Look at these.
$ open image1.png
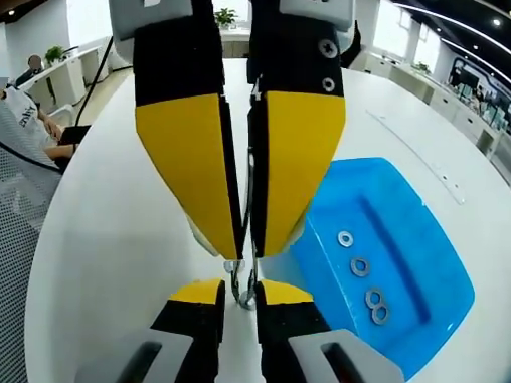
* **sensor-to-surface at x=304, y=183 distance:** 0.052 m
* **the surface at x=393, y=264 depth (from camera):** 0.158 m
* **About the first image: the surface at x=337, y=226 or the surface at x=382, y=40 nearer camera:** the surface at x=337, y=226
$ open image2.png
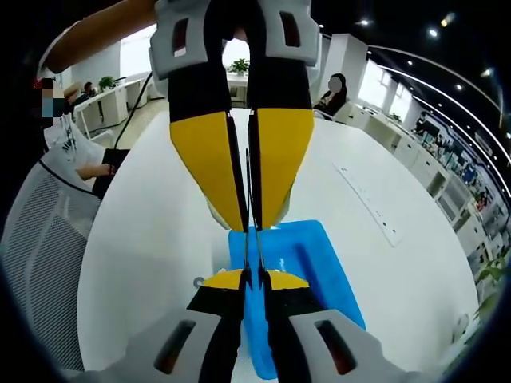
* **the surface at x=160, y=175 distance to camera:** 0.308 m
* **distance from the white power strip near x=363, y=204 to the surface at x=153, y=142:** 0.577 m
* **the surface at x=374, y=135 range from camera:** 2.322 m
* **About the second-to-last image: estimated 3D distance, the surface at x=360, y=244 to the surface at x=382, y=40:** 5.152 m
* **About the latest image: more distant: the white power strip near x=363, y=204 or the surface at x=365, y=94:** the surface at x=365, y=94
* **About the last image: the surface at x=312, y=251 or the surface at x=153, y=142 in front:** the surface at x=312, y=251
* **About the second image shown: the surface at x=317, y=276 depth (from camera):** 0.200 m
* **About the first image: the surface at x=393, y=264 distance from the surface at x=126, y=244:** 0.236 m
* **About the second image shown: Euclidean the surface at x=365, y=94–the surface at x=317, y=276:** 5.117 m
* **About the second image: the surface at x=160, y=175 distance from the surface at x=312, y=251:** 0.314 m
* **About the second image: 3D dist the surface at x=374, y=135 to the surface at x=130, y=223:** 3.281 m
